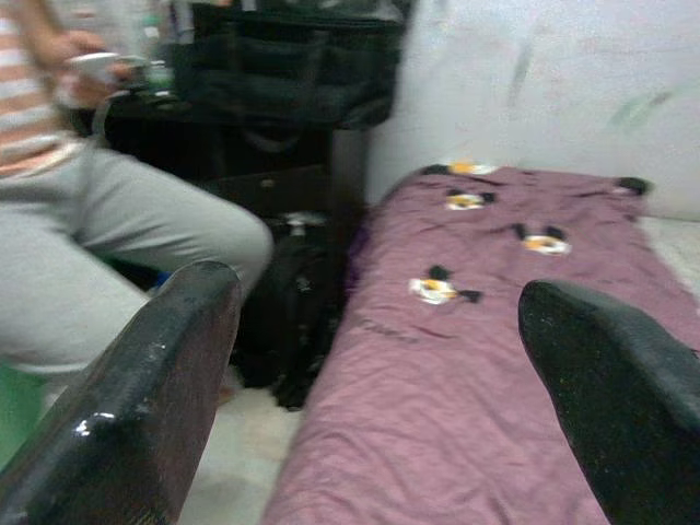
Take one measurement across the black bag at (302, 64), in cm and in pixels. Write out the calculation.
Actual size ≈ 51.9 cm
Opposite edges: (174, 64), (397, 64)
Apparent size = 397 - 174 = 223 px
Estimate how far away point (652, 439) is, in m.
0.062
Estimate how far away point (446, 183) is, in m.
1.197
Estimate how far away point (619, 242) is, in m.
0.989
